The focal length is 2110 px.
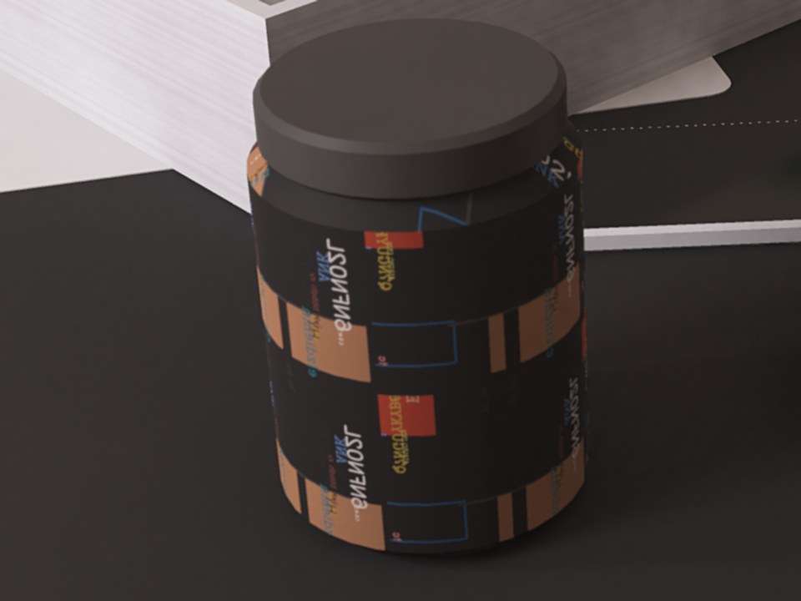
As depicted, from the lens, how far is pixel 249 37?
2.150ft

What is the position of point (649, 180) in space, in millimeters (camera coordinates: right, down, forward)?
(80, -39, 681)

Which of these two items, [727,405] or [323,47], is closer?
[323,47]

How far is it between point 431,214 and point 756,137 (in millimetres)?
255

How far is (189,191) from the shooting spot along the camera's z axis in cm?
71.4

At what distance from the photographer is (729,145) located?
699 millimetres

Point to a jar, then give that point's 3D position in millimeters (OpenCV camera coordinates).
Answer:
(422,283), at (5, -4, 483)

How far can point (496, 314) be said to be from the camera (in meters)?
0.49

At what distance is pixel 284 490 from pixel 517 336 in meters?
0.09

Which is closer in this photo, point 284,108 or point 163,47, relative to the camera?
point 284,108

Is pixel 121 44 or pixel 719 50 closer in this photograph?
pixel 121 44

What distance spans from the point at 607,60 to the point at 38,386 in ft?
0.81

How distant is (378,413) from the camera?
1.649 ft

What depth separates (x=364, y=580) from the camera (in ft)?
1.72

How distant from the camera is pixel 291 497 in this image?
54.2 centimetres

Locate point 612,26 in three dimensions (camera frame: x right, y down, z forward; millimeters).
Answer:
(74, -96, 741)

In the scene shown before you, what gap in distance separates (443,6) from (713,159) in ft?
0.33

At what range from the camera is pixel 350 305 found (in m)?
0.49
